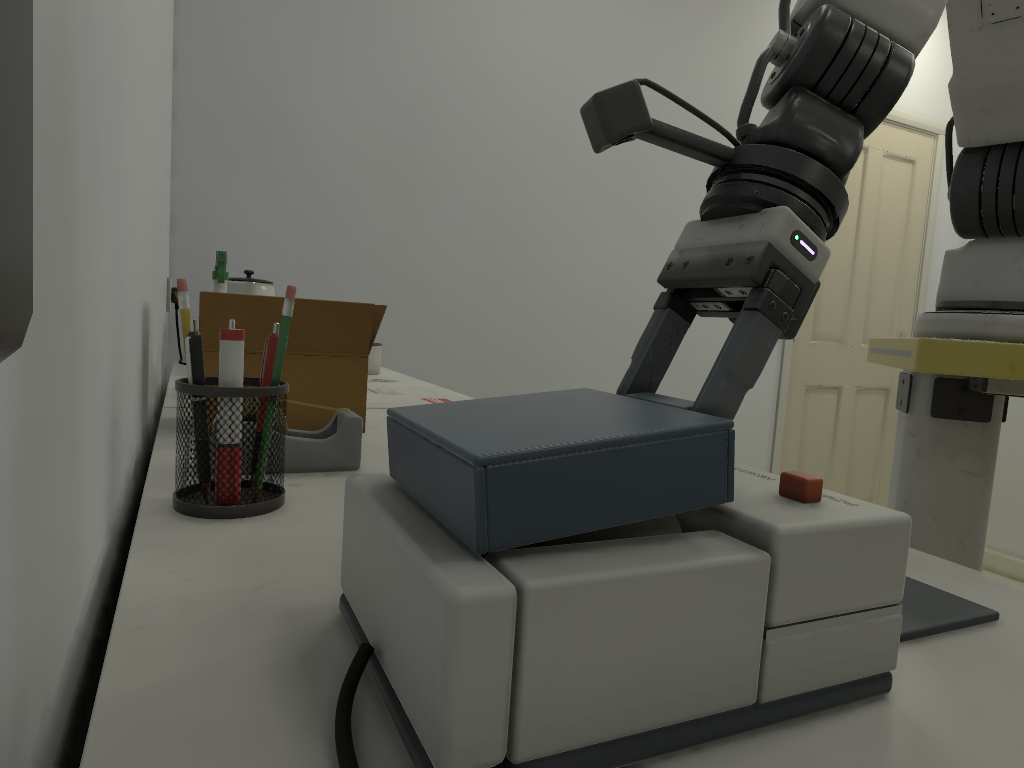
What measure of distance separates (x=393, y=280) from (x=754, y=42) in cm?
171.3

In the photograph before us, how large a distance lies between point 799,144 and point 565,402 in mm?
167

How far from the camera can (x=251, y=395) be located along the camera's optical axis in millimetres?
490

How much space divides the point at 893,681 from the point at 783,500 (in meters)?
0.106

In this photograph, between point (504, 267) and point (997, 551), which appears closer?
point (504, 267)

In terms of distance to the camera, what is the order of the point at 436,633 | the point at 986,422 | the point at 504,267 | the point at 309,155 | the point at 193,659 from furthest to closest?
the point at 504,267 > the point at 309,155 > the point at 986,422 > the point at 193,659 > the point at 436,633

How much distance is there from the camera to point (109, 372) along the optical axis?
1.466 ft

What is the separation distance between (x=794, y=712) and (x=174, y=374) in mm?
1433

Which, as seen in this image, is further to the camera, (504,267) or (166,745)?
(504,267)

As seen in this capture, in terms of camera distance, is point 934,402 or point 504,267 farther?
point 504,267

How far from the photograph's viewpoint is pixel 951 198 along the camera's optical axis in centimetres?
61.1

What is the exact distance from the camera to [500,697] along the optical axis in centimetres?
21.5

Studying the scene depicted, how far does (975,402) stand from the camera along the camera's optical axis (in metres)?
0.700

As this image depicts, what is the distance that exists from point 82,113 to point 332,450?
0.390m

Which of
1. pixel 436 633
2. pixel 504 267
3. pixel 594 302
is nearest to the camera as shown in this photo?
pixel 436 633

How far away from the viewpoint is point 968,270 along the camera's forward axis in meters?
0.630

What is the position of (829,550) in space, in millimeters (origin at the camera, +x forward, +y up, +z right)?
(275, -68, 130)

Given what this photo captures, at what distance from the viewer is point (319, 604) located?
36.0 cm

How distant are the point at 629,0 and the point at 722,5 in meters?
0.422

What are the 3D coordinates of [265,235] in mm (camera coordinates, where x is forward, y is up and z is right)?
(1891, 420, -697)

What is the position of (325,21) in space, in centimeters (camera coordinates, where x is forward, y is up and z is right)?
(189.7, 102.9, -52.9)

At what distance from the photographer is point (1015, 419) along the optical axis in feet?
9.976

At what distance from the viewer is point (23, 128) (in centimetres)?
5.5
